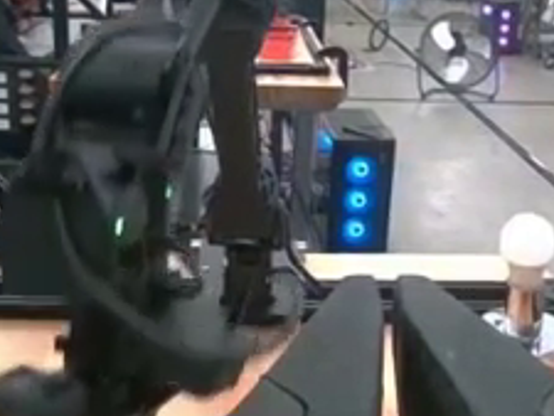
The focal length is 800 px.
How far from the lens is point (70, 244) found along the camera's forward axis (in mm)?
391

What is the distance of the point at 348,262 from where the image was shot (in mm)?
1099

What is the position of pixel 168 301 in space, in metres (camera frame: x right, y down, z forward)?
(-0.063, 0.054, 0.467)

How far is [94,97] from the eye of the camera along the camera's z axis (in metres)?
0.44

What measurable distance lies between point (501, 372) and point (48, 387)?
380mm

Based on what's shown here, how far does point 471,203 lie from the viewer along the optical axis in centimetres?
385.8

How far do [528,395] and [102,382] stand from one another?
394 millimetres

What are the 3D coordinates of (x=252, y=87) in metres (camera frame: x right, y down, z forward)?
(-0.022, -0.112, 0.734)

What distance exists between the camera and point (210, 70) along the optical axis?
717 millimetres

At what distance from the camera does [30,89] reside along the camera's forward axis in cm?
229.6

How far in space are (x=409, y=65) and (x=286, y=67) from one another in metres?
3.38

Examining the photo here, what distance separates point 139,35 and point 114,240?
137mm

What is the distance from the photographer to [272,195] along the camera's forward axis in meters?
0.85

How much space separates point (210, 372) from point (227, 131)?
355mm

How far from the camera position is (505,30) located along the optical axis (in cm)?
548.5

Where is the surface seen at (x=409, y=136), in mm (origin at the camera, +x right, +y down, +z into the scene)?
(839, -453, 4988)

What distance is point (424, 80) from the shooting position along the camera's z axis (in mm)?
5612
